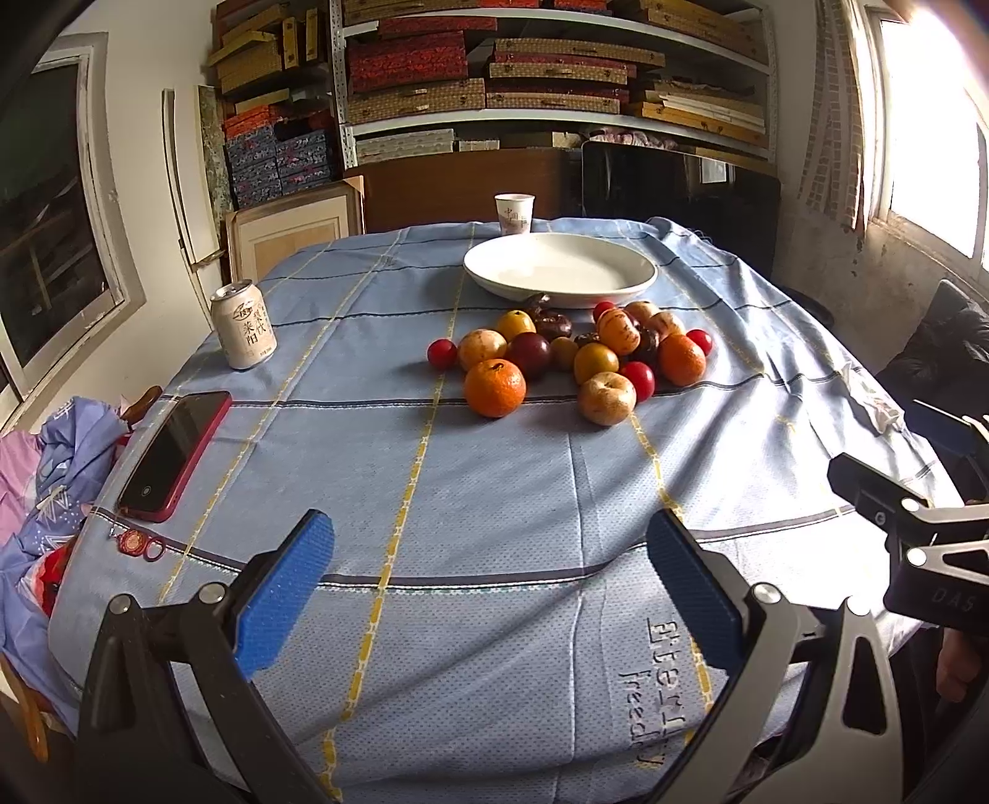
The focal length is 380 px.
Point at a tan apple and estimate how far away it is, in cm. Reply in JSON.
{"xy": [606, 399], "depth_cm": 25.9}
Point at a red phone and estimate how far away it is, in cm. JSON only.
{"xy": [177, 453], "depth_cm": 25.5}
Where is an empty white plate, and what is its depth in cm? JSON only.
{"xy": [560, 269], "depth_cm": 51.4}
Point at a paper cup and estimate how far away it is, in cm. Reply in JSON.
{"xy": [513, 214], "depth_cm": 62.1}
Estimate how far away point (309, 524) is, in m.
0.094
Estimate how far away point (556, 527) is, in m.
0.197
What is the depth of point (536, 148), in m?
1.215
